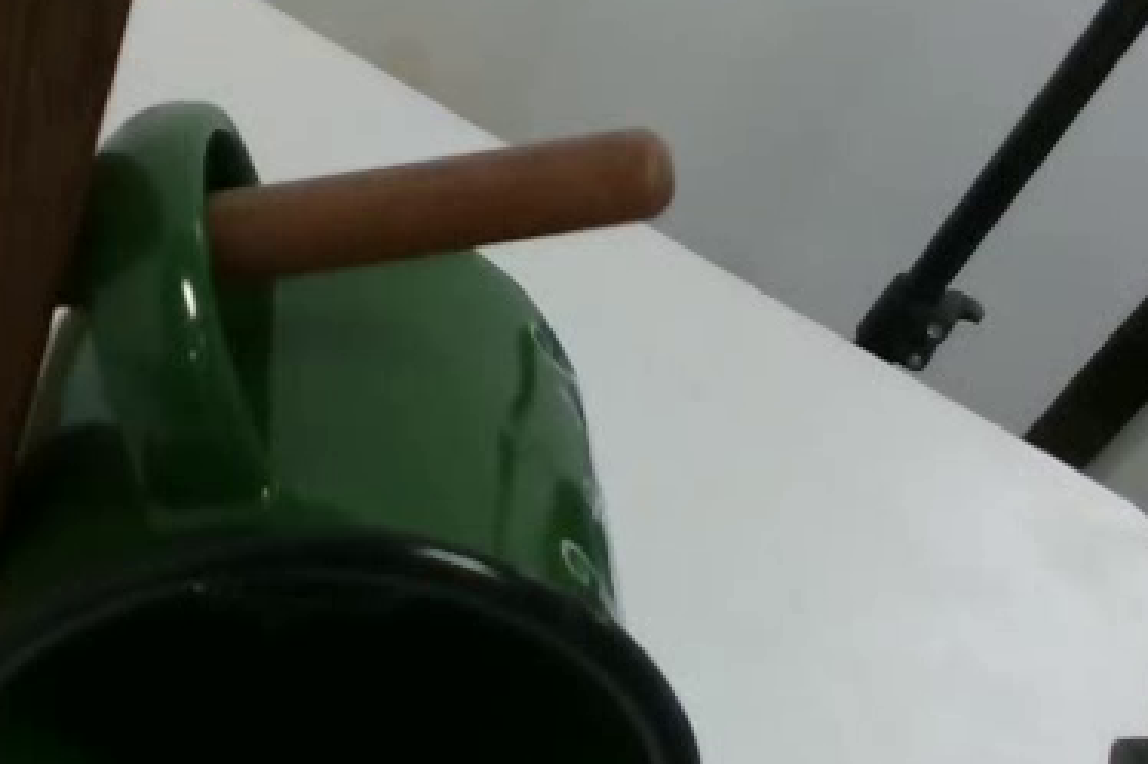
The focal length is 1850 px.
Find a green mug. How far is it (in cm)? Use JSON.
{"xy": [302, 559], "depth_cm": 18.6}
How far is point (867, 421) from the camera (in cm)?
65.7
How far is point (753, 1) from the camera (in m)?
1.02
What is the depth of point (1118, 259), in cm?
103.9
